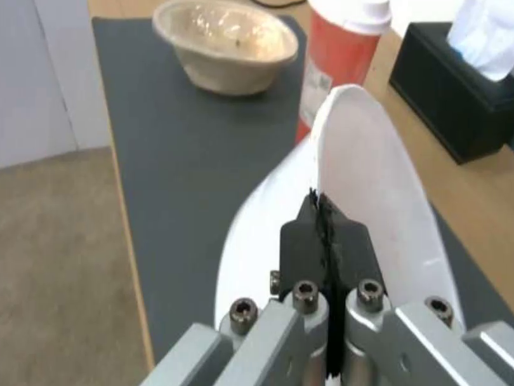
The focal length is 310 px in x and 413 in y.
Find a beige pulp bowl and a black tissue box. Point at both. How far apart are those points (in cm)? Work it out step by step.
Beige pulp bowl: pixel (230, 42), depth ≈ 51.8 cm
Black tissue box: pixel (458, 107), depth ≈ 51.2 cm
Difference in the image plane ≈ 39.1 cm
Depth difference = 51.8 - 51.2 = 0.6 cm
Total distance = sqrt(difference in the image plane^2 + depth difference^2) = sqrt(39.1^2 + 0.6^2) = 39.1 cm
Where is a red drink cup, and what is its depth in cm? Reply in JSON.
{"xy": [332, 56], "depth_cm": 31.2}
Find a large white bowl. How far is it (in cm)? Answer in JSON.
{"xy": [366, 176], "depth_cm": 23.8}
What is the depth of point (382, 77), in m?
0.64
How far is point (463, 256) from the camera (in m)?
0.41
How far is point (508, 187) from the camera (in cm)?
51.8
